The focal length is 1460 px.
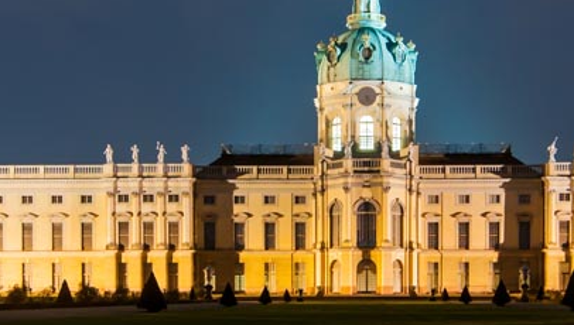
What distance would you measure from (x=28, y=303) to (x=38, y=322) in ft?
66.6

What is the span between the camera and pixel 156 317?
4627cm

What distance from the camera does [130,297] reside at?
240 feet

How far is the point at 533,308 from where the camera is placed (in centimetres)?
5550

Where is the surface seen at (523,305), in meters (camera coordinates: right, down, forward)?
(9.90, 6.01, 60.81)

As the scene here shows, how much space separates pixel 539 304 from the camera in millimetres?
63813

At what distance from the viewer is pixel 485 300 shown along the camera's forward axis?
75393 millimetres

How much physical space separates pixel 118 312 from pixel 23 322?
1167 cm

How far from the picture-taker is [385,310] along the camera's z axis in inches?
2128

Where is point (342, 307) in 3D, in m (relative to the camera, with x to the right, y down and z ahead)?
(2.25, 5.81, 58.68)

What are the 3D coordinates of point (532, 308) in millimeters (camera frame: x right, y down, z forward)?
(9355, 5589, 55474)

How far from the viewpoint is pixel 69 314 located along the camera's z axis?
51.9m

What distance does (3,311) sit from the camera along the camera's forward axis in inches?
2180

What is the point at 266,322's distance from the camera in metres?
39.7
